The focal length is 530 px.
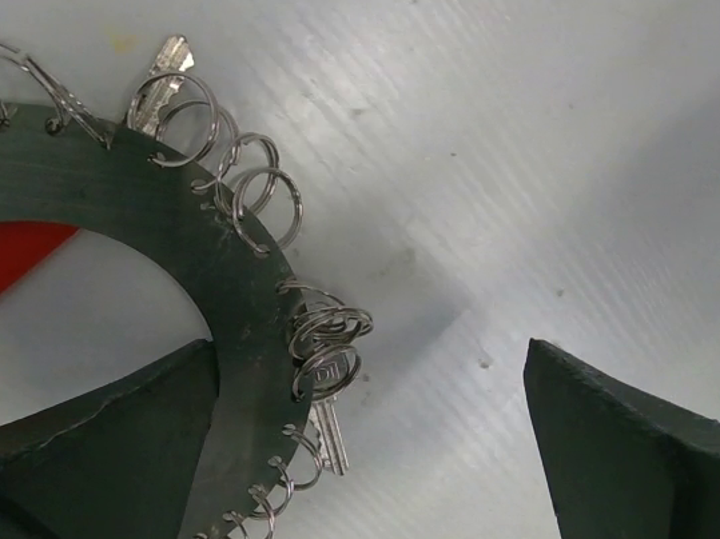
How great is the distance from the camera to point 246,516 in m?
0.164

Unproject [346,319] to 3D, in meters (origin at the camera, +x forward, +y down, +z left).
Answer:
(0.157, 0.015, 0.004)

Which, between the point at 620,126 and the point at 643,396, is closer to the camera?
the point at 643,396

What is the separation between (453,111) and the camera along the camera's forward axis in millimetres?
152

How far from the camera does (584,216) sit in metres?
0.174

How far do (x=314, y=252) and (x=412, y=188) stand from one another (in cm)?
3.4

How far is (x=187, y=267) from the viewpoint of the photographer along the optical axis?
0.139 m

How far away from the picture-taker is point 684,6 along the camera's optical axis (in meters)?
0.164

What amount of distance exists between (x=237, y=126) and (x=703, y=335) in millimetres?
192

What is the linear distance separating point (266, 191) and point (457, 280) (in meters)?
0.066

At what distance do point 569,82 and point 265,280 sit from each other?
0.360 ft

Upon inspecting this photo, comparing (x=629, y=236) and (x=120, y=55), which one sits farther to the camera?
(x=629, y=236)

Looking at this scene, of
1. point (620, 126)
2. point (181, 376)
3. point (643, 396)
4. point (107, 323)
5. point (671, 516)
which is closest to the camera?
point (671, 516)

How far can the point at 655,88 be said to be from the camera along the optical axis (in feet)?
0.553

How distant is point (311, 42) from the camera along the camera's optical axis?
13.7 cm

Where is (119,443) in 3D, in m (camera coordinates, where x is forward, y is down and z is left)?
(0.092, 0.031, 0.042)

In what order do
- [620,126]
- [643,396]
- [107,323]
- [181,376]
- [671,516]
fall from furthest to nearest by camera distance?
1. [620,126]
2. [107,323]
3. [181,376]
4. [643,396]
5. [671,516]

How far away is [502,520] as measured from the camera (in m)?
0.200

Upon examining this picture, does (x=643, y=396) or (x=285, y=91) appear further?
(x=285, y=91)

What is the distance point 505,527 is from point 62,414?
17.4cm

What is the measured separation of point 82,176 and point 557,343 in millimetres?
157

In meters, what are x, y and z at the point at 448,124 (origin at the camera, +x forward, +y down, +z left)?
(0.153, -0.042, -0.026)

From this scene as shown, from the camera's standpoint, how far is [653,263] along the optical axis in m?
0.187
